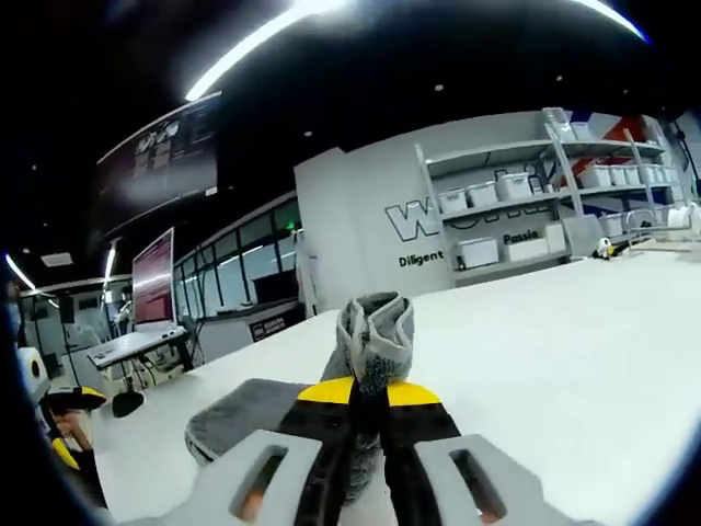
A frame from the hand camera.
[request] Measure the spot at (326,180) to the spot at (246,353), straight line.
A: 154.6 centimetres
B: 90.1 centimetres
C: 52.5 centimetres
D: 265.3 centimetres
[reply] D: 265.3 centimetres
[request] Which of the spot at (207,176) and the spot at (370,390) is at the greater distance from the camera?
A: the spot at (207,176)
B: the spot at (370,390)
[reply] A: the spot at (207,176)
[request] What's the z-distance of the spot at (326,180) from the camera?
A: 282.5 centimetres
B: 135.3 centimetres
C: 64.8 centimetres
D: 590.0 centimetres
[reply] A: 282.5 centimetres
